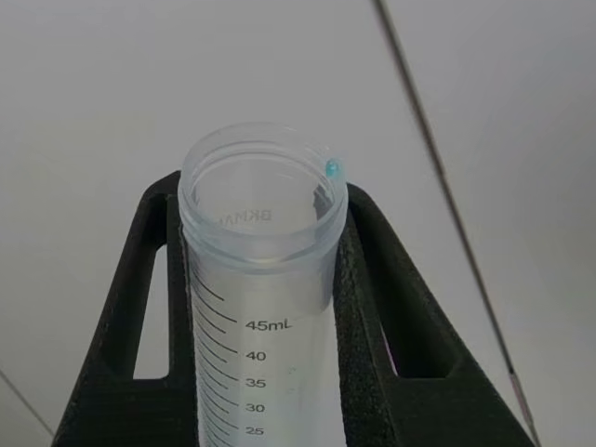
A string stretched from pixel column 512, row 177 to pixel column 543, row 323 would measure 10 centimetres.
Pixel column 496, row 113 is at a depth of 30 centimetres.
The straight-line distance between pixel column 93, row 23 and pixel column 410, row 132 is 18 centimetres.
